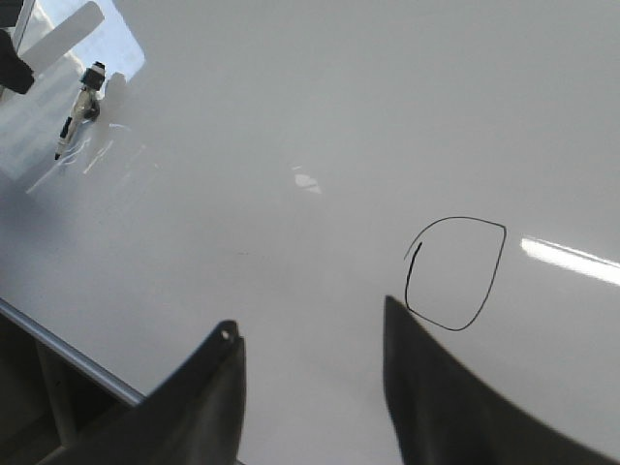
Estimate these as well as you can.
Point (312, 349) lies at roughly 0.46 m from the camera.
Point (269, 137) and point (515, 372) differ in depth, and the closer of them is point (515, 372).
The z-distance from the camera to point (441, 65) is 0.45 m.
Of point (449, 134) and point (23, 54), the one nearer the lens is point (449, 134).
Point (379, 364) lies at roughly 0.43 m from the camera.
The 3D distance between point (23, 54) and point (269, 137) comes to 0.48 m.
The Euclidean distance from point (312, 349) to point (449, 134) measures 0.24 m.
